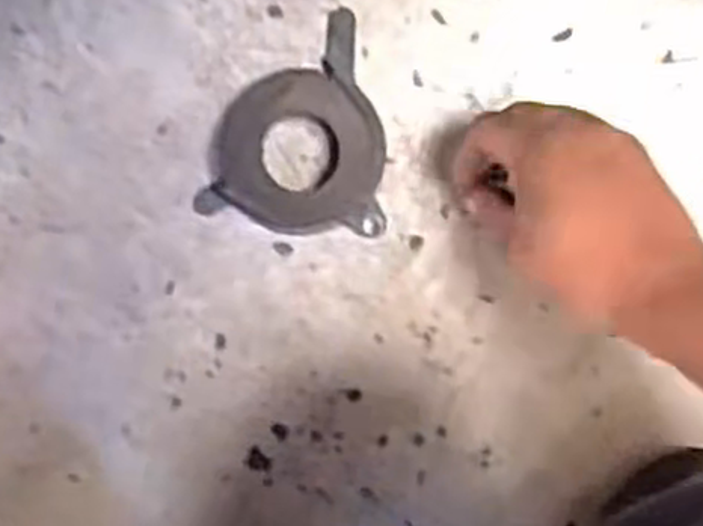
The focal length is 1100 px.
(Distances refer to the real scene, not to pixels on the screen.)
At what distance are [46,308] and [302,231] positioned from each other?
0.151m

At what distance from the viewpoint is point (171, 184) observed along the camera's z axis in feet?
2.028

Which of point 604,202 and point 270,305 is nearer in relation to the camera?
point 604,202

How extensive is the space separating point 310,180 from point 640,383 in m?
0.220

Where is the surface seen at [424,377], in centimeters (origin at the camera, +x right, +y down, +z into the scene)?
(4.2, 6.5, 63.5)

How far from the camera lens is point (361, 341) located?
0.632 metres

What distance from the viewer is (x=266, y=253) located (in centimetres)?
62.3

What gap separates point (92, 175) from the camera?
0.615 metres

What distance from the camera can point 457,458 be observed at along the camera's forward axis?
2.097 ft

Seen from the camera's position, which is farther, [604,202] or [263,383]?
[263,383]

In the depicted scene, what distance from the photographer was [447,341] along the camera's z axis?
632 millimetres

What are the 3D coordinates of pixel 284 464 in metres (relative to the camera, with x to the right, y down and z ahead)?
(-0.038, 0.115, 0.638)

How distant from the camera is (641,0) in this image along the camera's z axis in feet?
2.003

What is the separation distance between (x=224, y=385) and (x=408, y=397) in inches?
4.14

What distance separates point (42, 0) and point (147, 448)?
25.7 cm

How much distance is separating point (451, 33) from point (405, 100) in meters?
0.045

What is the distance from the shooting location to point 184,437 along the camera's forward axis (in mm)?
635

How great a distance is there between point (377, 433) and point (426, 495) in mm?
45

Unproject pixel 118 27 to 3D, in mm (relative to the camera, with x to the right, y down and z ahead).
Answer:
(-129, -130, 605)

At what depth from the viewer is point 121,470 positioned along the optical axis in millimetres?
636
